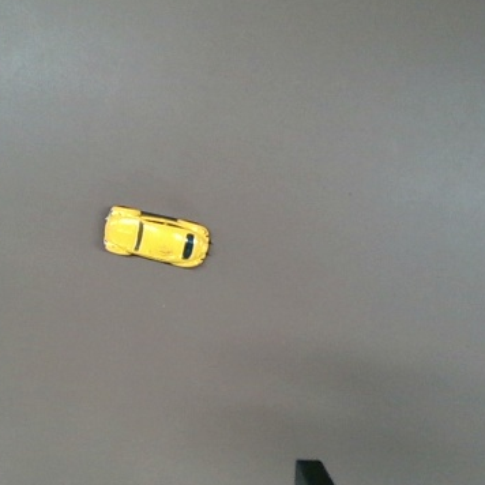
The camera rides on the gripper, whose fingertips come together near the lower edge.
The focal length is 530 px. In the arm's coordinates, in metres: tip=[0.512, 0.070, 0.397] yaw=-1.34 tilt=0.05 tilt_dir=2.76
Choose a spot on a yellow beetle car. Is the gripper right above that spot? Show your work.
Yellow beetle car: at (135, 232)
Where the gripper would land: (175, 277)
Offset right in the picture ≈ -0.038 m
Offset up in the picture ≈ 0.049 m
Picture right, in the arm's axes = (cos(yaw), sin(yaw)) = (cos(-1.34), sin(-1.34)) = (0.229, -0.973)
Picture up, in the arm's axes = (-sin(yaw), cos(yaw)) = (0.973, 0.229)
Move = offset right × picture right + offset up × picture up = -0.038 × (0.229, -0.973) + 0.049 × (0.973, 0.229) = (0.039, 0.048) m
New position = tip + move = (0.512, 0.070) + (0.039, 0.048) = (0.551, 0.118) m
Distance to move = √(0.039² + 0.048²) = 0.062 m
Lined up (within 0.02 m)? 0.062 ≥ 0.02, so no
